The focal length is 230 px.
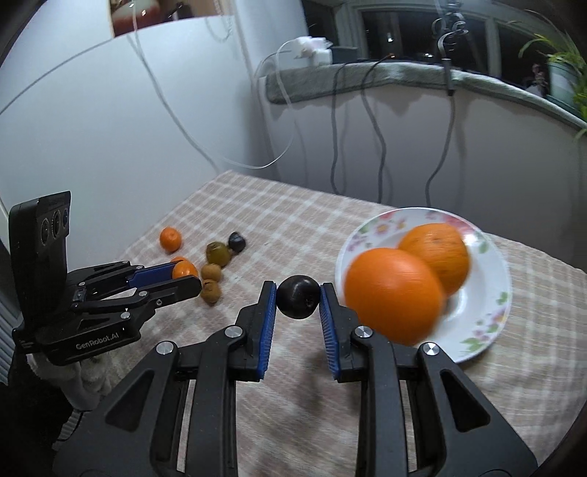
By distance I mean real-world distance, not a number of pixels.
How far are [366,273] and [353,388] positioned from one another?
3.88 inches

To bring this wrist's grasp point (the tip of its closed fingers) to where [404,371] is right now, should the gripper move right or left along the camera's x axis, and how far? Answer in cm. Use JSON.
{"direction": "right", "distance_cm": 3.7}

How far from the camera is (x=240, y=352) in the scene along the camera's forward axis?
0.071 m

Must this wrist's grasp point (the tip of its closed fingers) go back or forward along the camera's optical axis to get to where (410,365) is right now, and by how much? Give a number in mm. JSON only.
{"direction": "back", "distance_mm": 68}

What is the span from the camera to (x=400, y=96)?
32.8cm

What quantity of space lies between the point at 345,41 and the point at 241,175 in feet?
3.111

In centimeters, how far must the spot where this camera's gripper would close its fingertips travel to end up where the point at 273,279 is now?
12.0

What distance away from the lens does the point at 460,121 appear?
0.285 meters

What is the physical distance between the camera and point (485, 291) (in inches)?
6.02

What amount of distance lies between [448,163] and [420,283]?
365 mm

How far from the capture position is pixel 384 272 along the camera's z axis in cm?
12.7

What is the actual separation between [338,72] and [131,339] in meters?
0.486

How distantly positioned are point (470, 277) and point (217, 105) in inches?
21.72

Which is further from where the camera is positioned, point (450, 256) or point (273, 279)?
point (273, 279)

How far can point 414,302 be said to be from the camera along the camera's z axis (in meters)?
0.111

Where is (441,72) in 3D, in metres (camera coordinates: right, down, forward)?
(0.246, -0.268, 0.247)

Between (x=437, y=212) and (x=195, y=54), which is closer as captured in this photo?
(x=437, y=212)

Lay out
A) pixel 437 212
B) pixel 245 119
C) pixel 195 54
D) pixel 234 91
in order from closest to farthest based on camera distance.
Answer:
pixel 437 212 < pixel 195 54 < pixel 234 91 < pixel 245 119

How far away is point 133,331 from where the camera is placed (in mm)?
101

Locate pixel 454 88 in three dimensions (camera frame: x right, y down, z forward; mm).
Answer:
(245, -221, 231)

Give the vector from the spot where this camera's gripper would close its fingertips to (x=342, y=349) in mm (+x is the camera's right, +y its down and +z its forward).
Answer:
(16, 5, -57)

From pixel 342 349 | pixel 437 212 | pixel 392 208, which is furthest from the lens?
pixel 392 208

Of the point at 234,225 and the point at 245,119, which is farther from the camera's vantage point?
the point at 245,119

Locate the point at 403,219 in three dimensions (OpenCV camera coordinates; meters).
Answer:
(0.122, -0.014, 0.236)

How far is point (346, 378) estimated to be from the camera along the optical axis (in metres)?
0.065

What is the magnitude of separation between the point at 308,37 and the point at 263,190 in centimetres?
35.1

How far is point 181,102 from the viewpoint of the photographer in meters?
0.363
